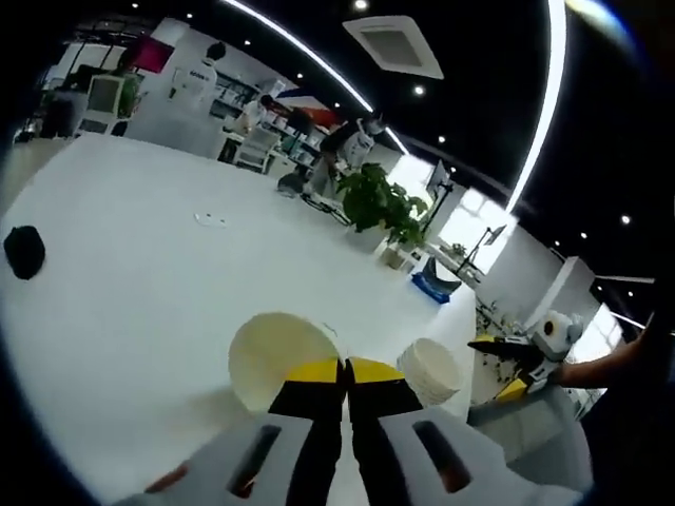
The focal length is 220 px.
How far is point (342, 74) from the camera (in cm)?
320.4
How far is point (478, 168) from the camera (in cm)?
415.6
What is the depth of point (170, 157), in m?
0.571
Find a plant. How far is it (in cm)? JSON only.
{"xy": [373, 202], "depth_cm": 77.2}
